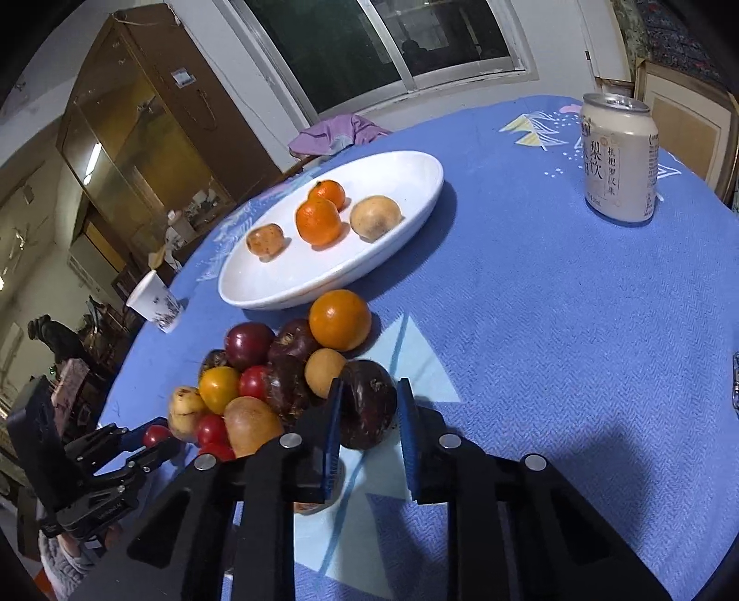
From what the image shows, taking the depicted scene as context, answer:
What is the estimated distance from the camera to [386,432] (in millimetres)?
136

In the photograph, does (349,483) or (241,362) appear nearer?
(349,483)

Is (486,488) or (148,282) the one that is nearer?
(486,488)

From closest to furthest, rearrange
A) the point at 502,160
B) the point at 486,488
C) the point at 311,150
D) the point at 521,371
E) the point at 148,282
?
the point at 486,488 < the point at 521,371 < the point at 502,160 < the point at 148,282 < the point at 311,150

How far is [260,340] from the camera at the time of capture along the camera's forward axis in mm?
190

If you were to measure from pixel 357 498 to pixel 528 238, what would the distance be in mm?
197

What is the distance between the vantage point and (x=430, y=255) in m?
0.208

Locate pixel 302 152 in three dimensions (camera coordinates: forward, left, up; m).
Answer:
(1.015, 0.284, 0.674)

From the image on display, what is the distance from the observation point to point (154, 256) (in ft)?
4.547

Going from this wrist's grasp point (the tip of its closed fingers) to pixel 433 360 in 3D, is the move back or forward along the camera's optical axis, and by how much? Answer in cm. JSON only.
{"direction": "forward", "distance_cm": 2.3}

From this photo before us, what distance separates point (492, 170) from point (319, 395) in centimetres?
26.9

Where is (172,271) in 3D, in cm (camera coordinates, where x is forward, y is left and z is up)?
(128.8, 110.1, 24.6)

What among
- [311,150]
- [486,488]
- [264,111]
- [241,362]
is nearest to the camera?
[486,488]

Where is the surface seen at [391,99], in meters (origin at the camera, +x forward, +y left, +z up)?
(1.071, -0.095, 1.028)

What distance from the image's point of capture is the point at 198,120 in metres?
0.856

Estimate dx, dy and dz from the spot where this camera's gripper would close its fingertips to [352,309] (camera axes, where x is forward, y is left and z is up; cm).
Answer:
(3.5, 1.2, 4.0)

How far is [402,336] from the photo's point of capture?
17.2 cm

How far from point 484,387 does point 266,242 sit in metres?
0.262

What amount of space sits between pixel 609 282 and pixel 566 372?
6.9 centimetres

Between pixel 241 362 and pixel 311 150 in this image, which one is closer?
pixel 241 362

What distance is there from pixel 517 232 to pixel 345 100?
1.443 meters

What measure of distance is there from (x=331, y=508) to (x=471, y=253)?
0.184m

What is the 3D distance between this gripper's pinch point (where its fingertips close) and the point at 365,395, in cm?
0.8

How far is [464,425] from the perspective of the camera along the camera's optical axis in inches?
4.81

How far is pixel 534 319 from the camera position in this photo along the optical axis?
13.9 cm

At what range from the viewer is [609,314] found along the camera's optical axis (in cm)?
11.6

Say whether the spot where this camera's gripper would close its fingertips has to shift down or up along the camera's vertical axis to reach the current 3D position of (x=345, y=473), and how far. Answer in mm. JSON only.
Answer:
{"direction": "down", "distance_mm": 45}
